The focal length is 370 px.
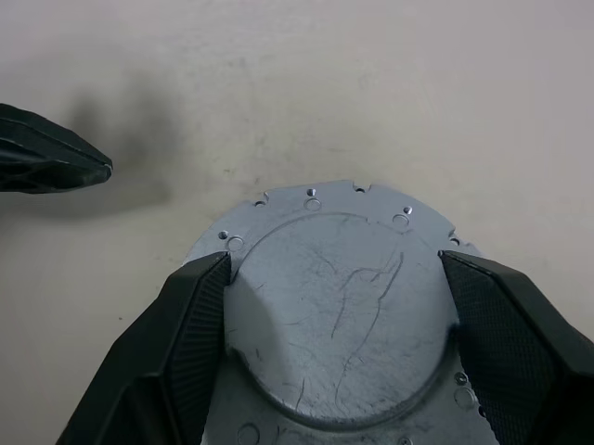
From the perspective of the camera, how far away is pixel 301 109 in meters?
0.195

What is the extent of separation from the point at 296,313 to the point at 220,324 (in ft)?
0.061

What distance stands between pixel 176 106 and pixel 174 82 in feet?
0.070

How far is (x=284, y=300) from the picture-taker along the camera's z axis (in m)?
0.092

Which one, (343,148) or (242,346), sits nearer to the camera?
(242,346)

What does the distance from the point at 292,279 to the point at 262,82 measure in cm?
14.9

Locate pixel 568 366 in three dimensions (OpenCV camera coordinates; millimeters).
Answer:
(43, 22, 56)

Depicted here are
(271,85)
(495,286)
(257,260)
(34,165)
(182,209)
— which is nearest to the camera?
(495,286)

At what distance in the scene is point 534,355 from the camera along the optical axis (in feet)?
0.203

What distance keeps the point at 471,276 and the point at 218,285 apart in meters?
0.059

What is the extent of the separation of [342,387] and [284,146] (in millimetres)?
126

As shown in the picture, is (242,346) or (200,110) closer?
(242,346)

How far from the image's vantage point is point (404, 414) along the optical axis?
7.8 cm

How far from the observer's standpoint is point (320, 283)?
0.094m

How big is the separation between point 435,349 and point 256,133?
13.8 cm

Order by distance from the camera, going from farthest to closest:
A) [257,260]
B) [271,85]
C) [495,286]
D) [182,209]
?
[271,85]
[182,209]
[257,260]
[495,286]

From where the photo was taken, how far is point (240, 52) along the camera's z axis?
22.7 centimetres

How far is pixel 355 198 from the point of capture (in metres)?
0.113

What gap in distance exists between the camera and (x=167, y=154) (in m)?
0.181

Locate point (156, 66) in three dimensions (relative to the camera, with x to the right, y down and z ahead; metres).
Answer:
(-0.083, -0.095, 0.221)

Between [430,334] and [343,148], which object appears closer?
[430,334]

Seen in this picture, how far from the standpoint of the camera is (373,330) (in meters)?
0.087

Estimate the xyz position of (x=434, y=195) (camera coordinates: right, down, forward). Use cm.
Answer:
(6.2, -1.2, 16.1)
